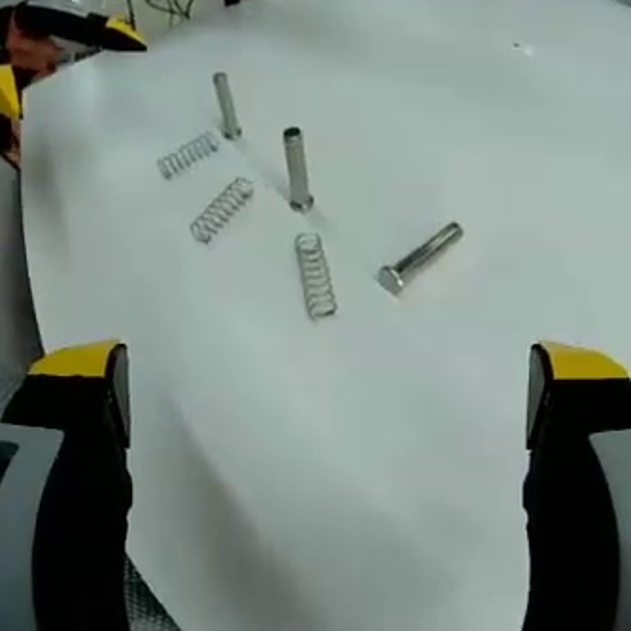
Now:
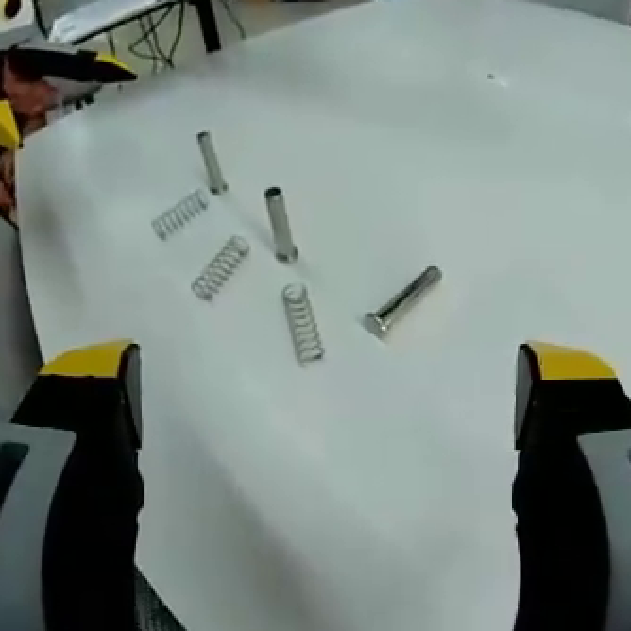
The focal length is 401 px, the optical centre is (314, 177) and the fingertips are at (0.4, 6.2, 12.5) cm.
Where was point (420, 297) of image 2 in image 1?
[439, 254]
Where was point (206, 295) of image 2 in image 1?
[205, 237]
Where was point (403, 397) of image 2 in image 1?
[418, 361]
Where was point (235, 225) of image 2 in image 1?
[246, 169]
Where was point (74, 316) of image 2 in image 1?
[61, 268]
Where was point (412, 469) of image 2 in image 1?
[424, 442]
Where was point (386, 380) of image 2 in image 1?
[399, 341]
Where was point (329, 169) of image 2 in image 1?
[349, 118]
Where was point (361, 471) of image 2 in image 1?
[369, 442]
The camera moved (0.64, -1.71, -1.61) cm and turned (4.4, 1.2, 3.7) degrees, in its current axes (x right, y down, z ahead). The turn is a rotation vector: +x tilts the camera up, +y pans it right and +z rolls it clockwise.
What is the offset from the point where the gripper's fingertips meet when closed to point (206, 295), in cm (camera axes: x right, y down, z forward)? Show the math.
Match in image 1: (205, 237)
Lens distortion: too large to triangulate
Depth by eye: about 26.1 cm
Right of the camera: about -7.4 cm
Down from the camera: about 8.1 cm
Offset = (right, down, depth) - fingertips = (-7.4, 8.1, 26.1) - (0.4, 6.2, 12.5) = (-7.8, 1.9, 13.6) cm
Would the fingertips close on that exact spot? no
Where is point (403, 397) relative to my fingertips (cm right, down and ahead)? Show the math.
Match in image 1: (418, 361)
Lens distortion: large, but it has little effect on this depth
Without the rotation = (418, 361) rotated by (-4.4, -1.2, -3.7) degrees = (426, 391)
Parallax in x = 426 - 403 = 23 px
Pixels from centre = 426 - 314 = 112 px
Depth = (focal length * move right - pixels from centre * move ahead) / parallax = (401 * 0.64 - 112 * (-1.61)) / 23 = (256.64 - (-180.32)) / 23 = 436.96 / 23 = 19.0 cm
Right of the camera: about 4.8 cm
Down from the camera: about 11.9 cm
Offset = (right, down, depth) - fingertips = (4.8, 11.9, 19.0) - (0.4, 6.2, 12.5) = (4.4, 5.7, 6.5) cm
Would the fingertips close on that exact spot? no
